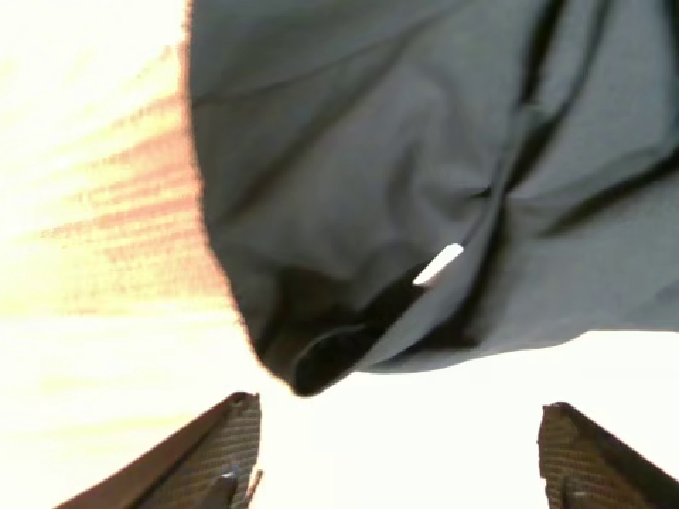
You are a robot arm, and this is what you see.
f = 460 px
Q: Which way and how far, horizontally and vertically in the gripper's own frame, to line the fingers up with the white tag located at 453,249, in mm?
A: 25 to the right; 25 down
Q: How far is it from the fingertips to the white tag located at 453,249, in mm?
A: 138
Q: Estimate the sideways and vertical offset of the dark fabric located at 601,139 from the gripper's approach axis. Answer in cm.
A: 9.6 to the right; 2.5 up
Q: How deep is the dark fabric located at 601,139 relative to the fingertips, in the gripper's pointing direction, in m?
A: 0.153
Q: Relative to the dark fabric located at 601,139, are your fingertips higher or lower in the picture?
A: lower
